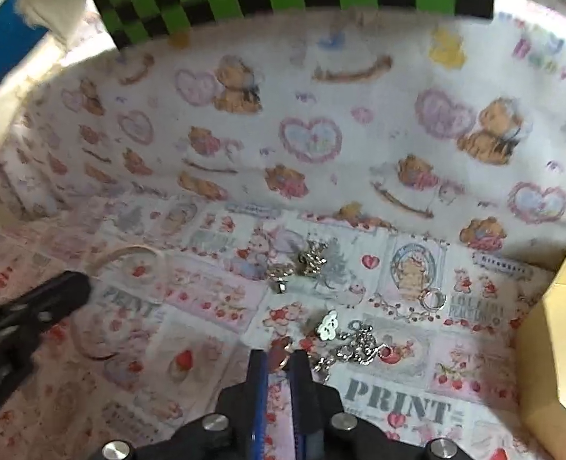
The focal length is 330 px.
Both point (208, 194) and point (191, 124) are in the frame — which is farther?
point (208, 194)

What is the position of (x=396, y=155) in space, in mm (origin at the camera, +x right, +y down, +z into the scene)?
(60, -41, 162)

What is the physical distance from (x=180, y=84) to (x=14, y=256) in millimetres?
317

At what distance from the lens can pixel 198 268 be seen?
0.676 feet

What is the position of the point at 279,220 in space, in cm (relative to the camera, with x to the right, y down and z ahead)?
(-0.3, -0.7, 22.2)

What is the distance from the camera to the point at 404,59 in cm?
11.9

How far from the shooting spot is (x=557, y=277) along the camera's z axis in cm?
11.7

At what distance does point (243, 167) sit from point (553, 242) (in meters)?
0.205

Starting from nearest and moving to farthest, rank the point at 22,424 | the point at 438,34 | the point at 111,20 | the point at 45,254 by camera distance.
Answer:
the point at 438,34 < the point at 111,20 < the point at 22,424 < the point at 45,254

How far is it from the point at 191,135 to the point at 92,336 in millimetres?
151

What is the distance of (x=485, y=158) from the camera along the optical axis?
136 millimetres

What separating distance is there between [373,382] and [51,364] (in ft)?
0.720

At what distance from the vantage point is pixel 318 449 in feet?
0.203

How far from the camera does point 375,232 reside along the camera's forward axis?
202 mm

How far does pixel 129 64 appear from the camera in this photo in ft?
0.561

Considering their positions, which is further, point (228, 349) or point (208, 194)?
point (208, 194)

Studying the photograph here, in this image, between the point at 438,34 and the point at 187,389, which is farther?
the point at 187,389

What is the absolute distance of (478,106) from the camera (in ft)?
0.390

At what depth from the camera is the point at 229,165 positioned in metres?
0.215

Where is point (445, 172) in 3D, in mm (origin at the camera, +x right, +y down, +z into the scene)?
(85, -33, 154)

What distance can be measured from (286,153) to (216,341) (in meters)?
0.117

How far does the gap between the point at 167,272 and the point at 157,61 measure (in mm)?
137

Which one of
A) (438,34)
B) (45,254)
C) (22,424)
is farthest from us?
(45,254)
